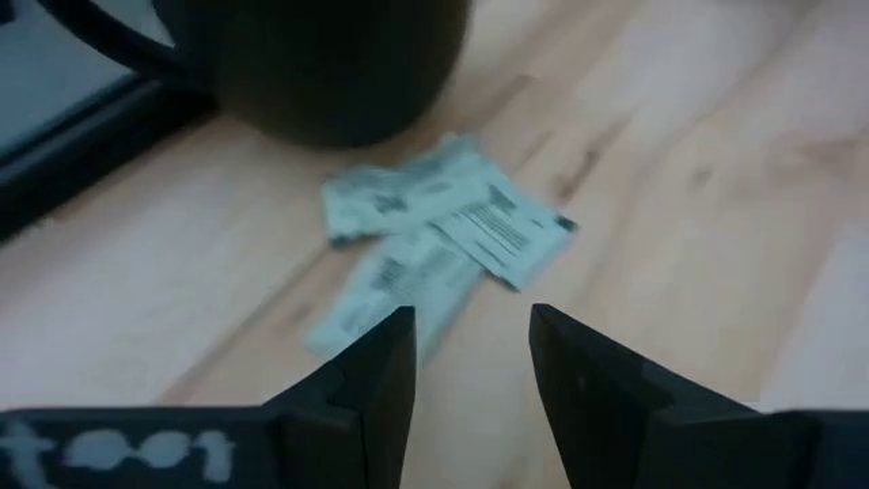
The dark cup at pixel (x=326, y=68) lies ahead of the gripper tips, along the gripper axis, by 1.4 inches.
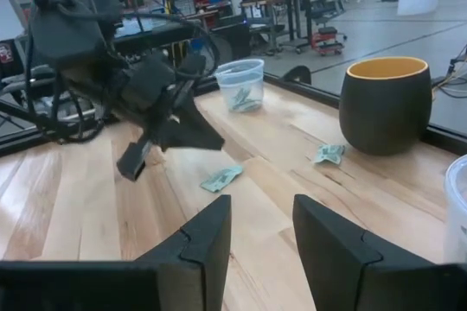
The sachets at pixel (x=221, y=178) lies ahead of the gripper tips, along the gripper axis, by 10.1 inches.
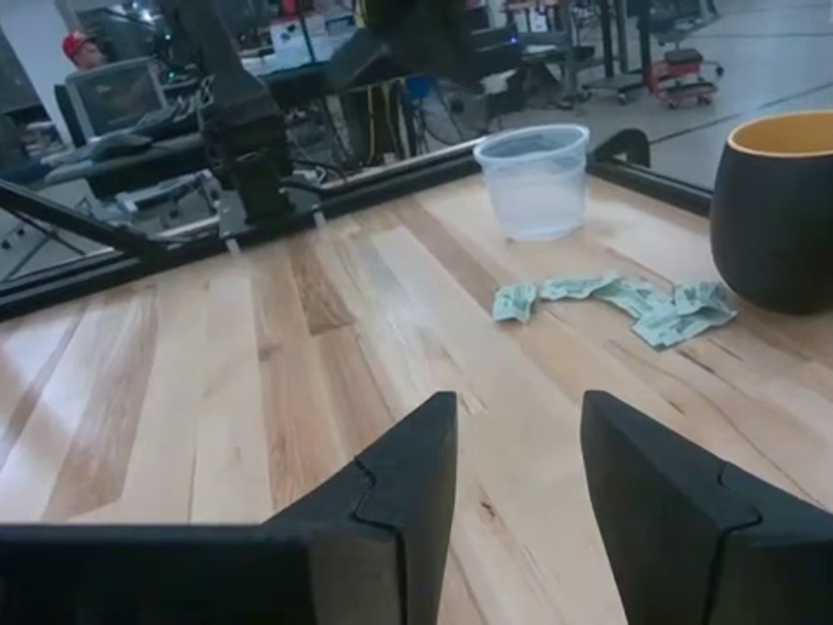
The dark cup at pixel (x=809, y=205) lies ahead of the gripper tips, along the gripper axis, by 8.3 inches.
